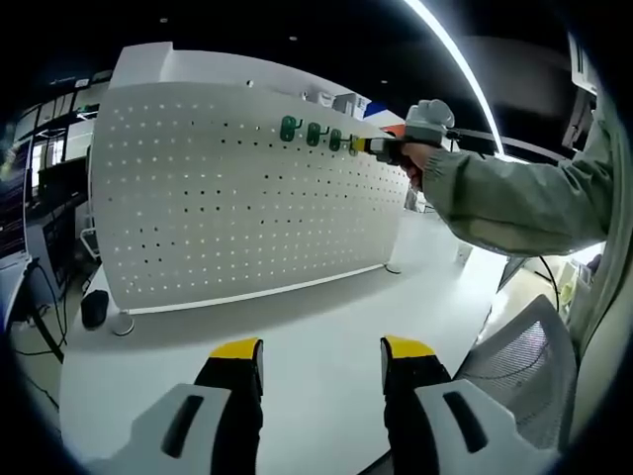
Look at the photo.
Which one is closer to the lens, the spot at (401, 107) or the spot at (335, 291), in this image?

The closer one is the spot at (335, 291).

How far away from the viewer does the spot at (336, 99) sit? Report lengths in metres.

The spot at (336, 99) sits about 2.59 m away.

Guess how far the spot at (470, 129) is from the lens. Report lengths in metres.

The spot at (470, 129) sits about 3.40 m away.

